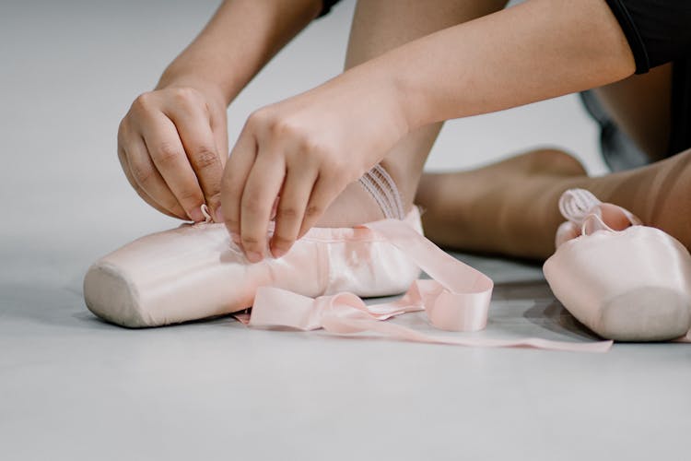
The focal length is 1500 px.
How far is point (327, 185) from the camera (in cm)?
85.8
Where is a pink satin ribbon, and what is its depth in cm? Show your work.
Location: (432, 297)
Edge pixels: (255, 297), (609, 341)
Size in pixels = sqrt((609 - 255)^2 + (341 - 297)^2) = 357 px
Real size: about 22.5 cm
Depth = focal length * real size / size in pixels = 1500 * 22.5 / 357 = 94.5 cm
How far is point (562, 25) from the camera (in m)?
0.908
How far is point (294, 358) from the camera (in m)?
0.874
